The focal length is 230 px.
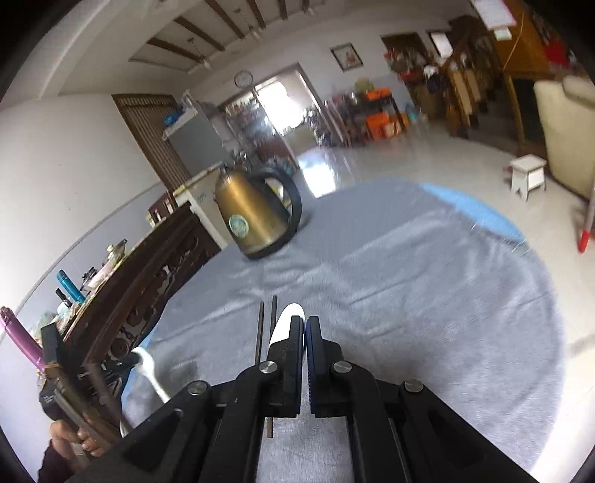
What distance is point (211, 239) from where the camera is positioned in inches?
40.65

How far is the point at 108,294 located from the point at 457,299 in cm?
74.5

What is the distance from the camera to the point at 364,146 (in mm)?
3449

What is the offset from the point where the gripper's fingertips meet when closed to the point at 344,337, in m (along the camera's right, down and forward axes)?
(0.052, 0.055, 0.138)

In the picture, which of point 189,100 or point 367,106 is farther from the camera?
point 367,106

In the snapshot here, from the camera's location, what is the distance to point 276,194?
1.682 ft

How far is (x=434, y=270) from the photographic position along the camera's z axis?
0.882 ft

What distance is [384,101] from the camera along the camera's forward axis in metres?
3.001

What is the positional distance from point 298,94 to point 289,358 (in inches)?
195.02

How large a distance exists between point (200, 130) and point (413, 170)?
2.536m

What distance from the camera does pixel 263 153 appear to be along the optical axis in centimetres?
419.9

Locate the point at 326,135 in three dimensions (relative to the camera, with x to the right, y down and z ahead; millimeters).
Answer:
(527, -2628, 4212)

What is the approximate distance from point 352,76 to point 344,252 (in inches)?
183.29

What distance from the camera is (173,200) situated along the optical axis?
1.255 meters

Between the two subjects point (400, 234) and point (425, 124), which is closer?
point (400, 234)

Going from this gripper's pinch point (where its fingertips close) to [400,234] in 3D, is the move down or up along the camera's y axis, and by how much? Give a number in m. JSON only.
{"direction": "up", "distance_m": 0.083}

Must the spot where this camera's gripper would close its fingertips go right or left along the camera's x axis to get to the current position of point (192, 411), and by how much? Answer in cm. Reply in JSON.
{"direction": "left", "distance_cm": 3.5}

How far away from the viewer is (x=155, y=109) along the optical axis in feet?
7.426

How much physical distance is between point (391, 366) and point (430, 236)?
0.707 ft

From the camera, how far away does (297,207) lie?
505 mm

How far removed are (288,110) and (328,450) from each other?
4.984 metres

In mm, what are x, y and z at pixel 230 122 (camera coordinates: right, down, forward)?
(-1208, -2366, 3218)

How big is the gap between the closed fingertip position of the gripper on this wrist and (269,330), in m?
0.226

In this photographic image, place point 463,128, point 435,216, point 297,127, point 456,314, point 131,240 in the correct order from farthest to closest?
1. point 297,127
2. point 463,128
3. point 131,240
4. point 435,216
5. point 456,314

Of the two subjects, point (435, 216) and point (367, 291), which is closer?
point (367, 291)

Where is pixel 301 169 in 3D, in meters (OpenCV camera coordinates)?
(0.002, -1.731, 4.009)

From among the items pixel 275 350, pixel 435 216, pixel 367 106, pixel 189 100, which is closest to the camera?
pixel 275 350
